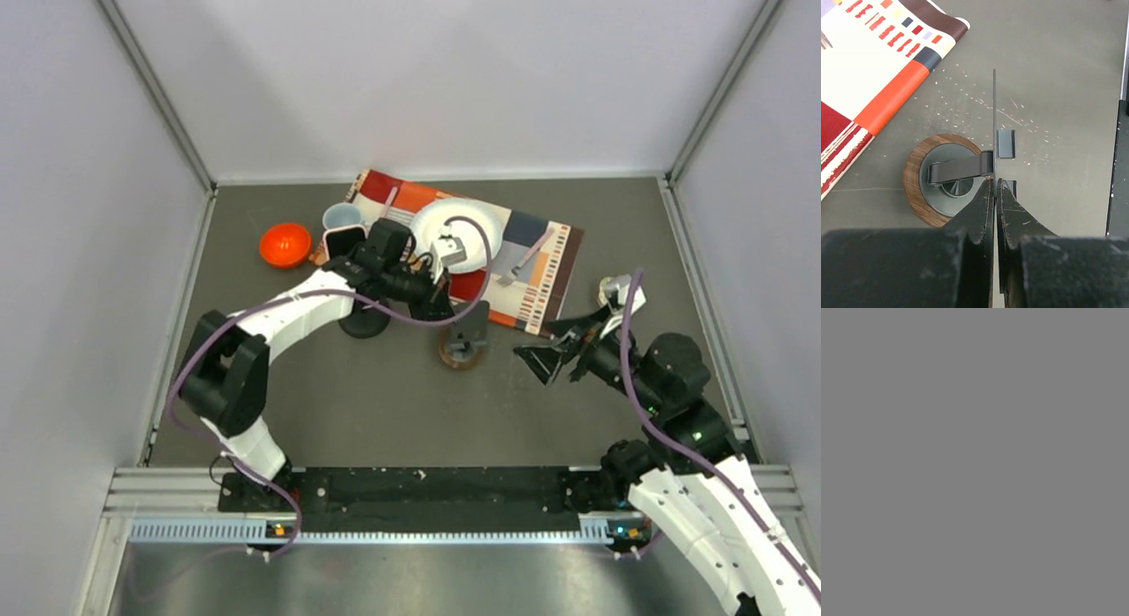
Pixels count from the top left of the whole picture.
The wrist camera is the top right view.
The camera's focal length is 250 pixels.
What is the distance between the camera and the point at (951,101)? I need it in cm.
about 29.7 centimetres

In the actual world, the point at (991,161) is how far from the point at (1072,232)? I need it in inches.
about 8.0 inches

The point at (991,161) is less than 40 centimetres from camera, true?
yes

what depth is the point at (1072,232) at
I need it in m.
about 0.315 metres

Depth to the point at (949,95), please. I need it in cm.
about 29.8 centimetres

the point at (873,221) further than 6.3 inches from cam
yes

